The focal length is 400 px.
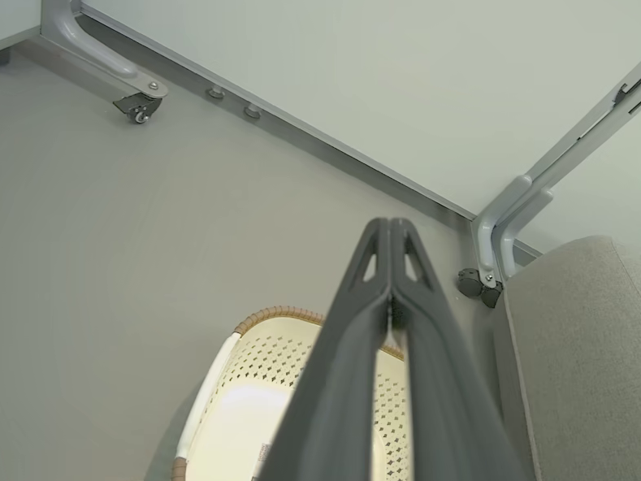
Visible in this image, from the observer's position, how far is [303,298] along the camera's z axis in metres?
0.675

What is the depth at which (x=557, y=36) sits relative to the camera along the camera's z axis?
0.622m

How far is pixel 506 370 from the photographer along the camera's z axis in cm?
65.7

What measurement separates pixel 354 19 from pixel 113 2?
1.449 feet

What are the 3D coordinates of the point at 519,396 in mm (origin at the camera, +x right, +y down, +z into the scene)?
(307, 243, 596)

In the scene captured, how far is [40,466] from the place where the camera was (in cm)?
43.3

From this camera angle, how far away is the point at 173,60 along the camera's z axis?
2.632ft

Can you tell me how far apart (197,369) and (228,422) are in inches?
3.14

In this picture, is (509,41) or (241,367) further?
(509,41)

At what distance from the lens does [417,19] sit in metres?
0.653

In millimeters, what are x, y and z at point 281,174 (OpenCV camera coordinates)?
(-78, -137, 830)

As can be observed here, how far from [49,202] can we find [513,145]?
815mm

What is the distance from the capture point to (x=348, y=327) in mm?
75

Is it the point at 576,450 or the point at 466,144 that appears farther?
the point at 466,144

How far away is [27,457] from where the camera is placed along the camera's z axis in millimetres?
433

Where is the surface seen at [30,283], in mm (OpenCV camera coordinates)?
(-348, 50, 527)

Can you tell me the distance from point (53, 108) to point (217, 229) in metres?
0.335

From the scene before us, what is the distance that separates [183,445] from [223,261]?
1.121ft

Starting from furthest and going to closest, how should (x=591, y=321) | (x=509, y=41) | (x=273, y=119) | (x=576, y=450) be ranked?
(x=273, y=119), (x=509, y=41), (x=591, y=321), (x=576, y=450)

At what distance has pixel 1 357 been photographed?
47.3cm

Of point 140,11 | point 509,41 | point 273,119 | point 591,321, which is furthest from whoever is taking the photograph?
point 273,119

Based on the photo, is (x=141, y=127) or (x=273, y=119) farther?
(x=273, y=119)

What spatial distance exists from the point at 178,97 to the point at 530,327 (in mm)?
798
